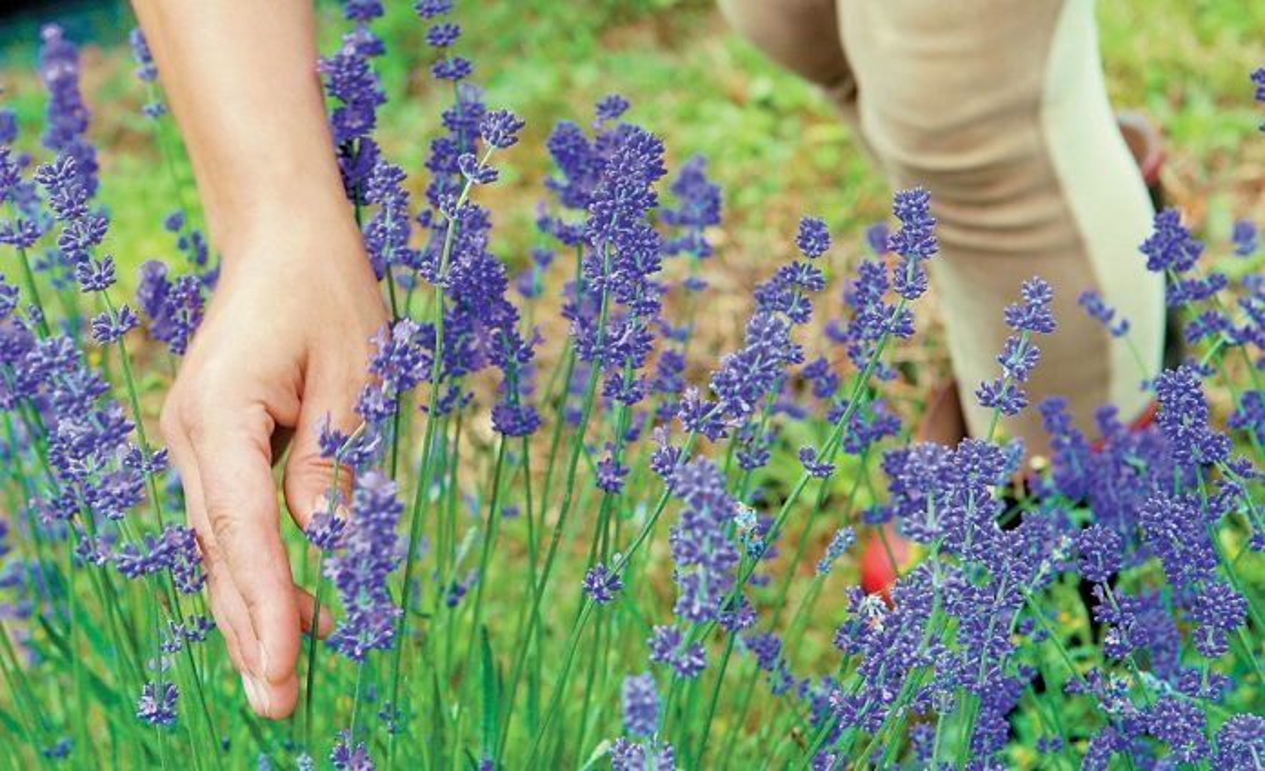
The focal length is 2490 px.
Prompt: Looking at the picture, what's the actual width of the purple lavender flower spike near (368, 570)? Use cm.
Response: approximately 2 centimeters

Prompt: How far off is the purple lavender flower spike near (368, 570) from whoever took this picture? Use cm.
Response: approximately 83 centimeters

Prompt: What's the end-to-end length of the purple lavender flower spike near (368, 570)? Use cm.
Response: approximately 6 centimeters

